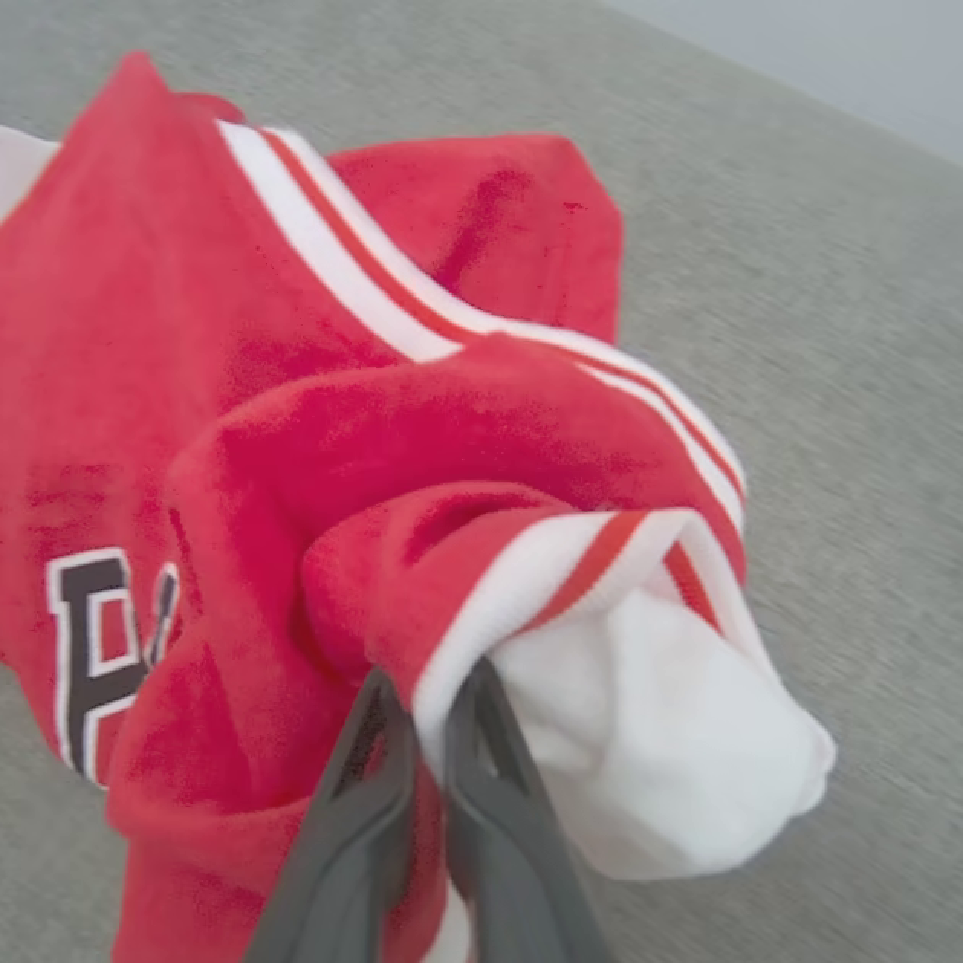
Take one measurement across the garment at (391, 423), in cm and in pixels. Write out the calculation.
Actual size ≈ 18.6 cm
Opposite edges: (19, 676), (615, 272)
Apparent size = √((615 - 19)² + (676 - 272)²) = 720 px
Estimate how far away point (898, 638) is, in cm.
18.6
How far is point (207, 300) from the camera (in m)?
0.139
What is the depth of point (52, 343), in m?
0.153
